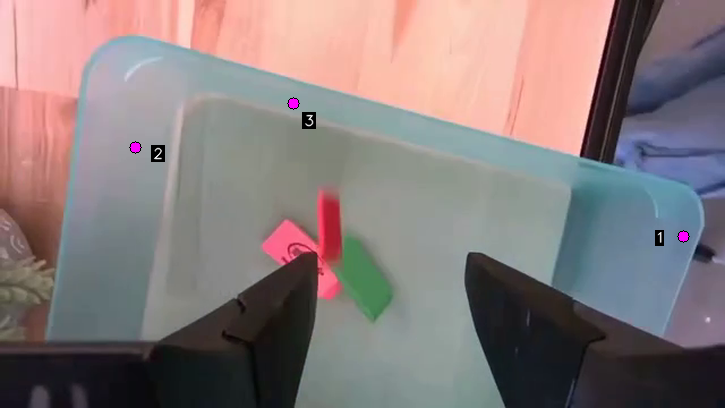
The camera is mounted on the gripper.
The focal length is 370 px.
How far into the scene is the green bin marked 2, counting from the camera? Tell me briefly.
About 0.181 metres.

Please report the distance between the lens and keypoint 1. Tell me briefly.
Somewhere near 0.168 metres.

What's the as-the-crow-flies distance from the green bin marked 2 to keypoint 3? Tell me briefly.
I'd say 0.083 metres.

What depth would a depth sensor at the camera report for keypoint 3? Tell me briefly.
0.203 metres, roughly.

